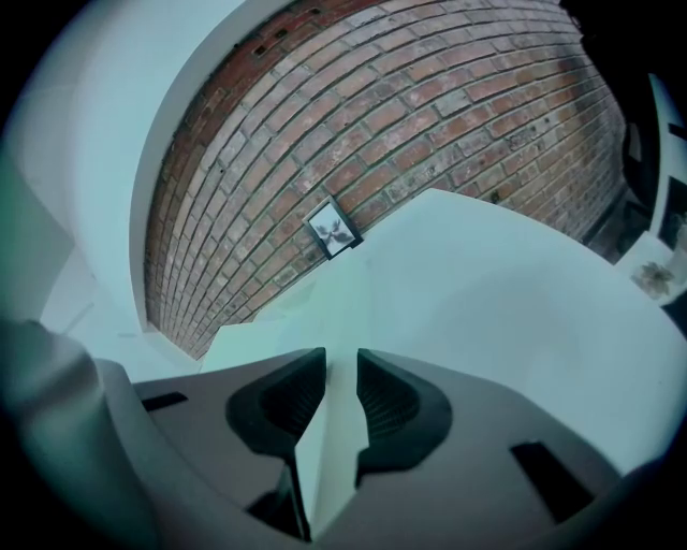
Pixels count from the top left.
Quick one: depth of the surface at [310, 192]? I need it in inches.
Approximately 16.2 inches
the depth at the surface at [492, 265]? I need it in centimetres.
Approximately 12.6 centimetres
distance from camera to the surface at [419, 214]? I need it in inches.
Approximately 12.2 inches
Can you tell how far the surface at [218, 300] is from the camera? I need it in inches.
Approximately 26.5 inches
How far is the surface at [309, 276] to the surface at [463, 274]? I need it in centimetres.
Approximately 44.2 centimetres
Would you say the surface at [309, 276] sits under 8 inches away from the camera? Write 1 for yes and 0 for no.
0
